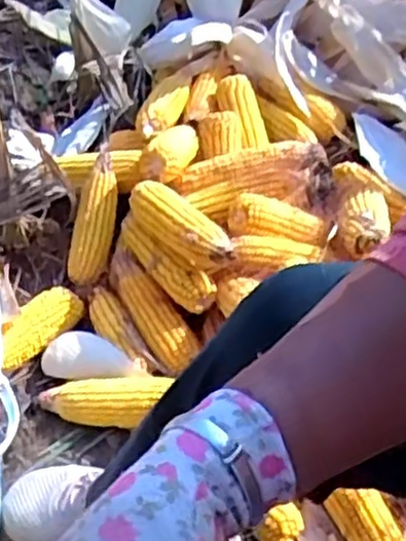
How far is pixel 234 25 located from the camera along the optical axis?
45.87 inches

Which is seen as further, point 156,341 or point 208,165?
point 208,165

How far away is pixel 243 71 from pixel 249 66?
0.01 meters

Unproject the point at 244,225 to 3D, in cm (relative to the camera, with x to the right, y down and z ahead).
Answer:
(5.0, -5.5, 89.7)

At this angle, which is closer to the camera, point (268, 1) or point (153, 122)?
point (153, 122)

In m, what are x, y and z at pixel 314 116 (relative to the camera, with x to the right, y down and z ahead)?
(0.165, -0.229, 1.110)

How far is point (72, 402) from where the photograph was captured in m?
0.84

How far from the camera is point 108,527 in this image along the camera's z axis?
10.45 inches

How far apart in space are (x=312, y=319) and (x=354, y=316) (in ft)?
0.06

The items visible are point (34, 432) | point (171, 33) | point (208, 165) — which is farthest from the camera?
point (171, 33)

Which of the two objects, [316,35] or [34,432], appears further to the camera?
[316,35]

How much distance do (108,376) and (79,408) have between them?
0.165 feet

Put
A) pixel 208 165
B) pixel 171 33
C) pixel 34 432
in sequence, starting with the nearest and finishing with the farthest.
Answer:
1. pixel 34 432
2. pixel 208 165
3. pixel 171 33

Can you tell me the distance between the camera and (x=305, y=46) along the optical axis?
3.923ft

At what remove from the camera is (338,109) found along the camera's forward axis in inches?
45.07

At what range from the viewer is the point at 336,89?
1182 millimetres

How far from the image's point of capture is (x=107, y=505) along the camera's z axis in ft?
0.90

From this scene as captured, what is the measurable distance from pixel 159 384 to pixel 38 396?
171 millimetres

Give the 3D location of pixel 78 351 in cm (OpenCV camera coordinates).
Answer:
(-15.1, 9.9, 87.0)

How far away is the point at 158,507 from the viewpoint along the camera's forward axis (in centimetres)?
27.0

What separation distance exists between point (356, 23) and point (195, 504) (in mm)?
981

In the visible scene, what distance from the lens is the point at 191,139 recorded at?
101.8 cm

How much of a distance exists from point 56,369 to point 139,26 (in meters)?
0.65
